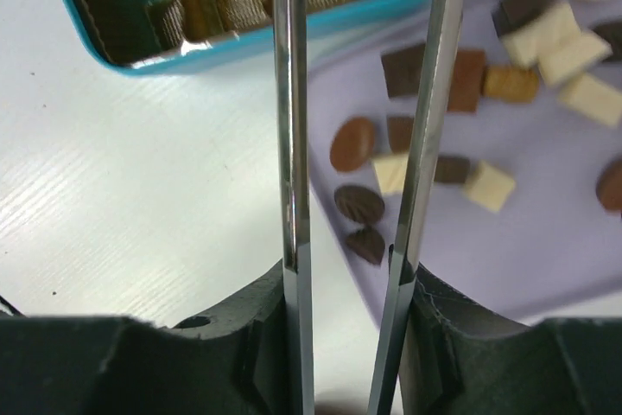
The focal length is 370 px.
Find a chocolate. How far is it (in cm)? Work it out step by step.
Location: (360, 203)
Edge pixels: (334, 192), (382, 215)
Size in pixels = √((382 - 334)² + (215 - 192)²) = 53 px
Real size ≈ 3.5 cm
Depth = focal length · real size / size in pixels = 370 · 3.5 / 53 = 24.4 cm
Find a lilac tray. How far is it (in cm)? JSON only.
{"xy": [538, 257], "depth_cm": 26.7}
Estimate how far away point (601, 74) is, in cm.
22.1
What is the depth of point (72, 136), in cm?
25.9
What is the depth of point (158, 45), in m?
0.230
